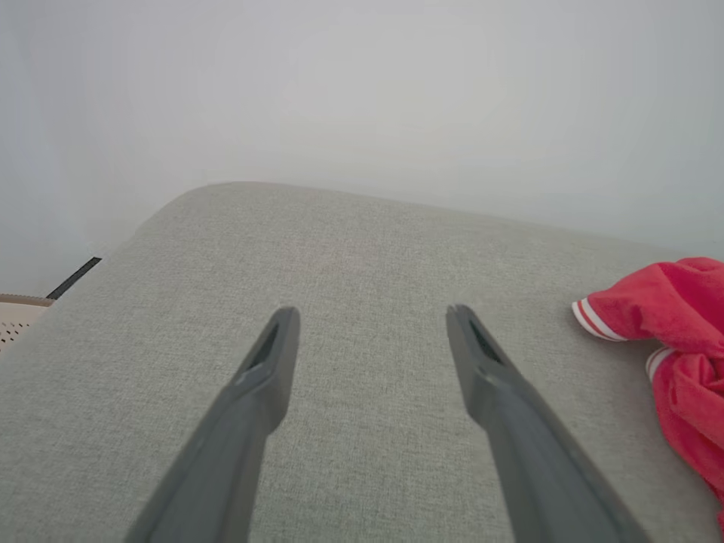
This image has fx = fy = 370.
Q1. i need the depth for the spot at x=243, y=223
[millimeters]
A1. 376

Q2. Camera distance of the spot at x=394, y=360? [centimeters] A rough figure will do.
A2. 25

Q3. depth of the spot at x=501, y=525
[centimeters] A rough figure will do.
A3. 18

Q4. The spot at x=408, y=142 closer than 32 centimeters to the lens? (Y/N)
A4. N.

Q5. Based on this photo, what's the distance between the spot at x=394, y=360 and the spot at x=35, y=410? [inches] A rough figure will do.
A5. 9

